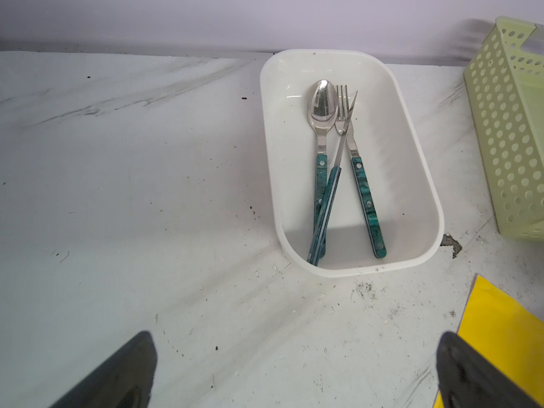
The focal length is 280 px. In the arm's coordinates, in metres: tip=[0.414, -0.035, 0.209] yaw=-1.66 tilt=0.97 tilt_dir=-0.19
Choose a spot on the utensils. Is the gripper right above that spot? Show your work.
Utensils: at (338, 160)
Going straight down, the gripper lands at: (267, 352)
Offset right in the image ≈ 0.078 m
Offset up in the image ≈ 0.194 m
Image right, in the arm's axes = (cos(yaw), sin(yaw)) = (cos(-1.66), sin(-1.66)) = (-0.089, -0.996)
Image up, in the arm's axes = (-sin(yaw), cos(yaw)) = (0.996, -0.089)
Move = offset right × image right + offset up × image up = 0.078 × (-0.089, -0.996) + 0.194 × (0.996, -0.089) = (0.186, -0.095) m
Target = tip + move = (0.414, -0.035) + (0.186, -0.095) = (0.600, -0.130) m
Length of the move = √(0.186² + (-0.095)²) = 0.209 m
Lined up (within 0.02 m)? 0.209 ≥ 0.02, so no
